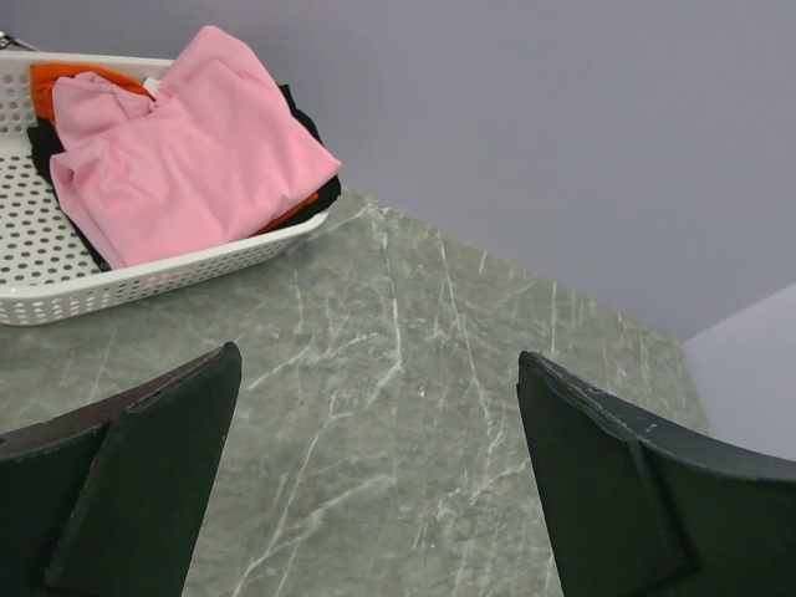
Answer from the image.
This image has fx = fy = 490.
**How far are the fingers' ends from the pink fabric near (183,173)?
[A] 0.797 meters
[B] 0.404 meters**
[B]

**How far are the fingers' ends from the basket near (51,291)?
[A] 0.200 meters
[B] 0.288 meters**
[B]

